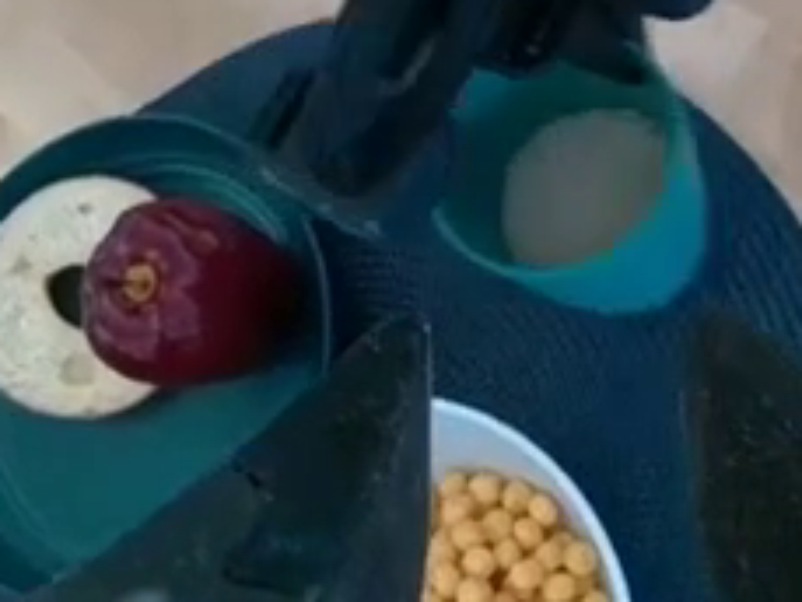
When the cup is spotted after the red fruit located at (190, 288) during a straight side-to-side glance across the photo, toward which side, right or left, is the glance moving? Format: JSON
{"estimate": "right"}

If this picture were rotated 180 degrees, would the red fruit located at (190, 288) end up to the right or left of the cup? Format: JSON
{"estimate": "right"}

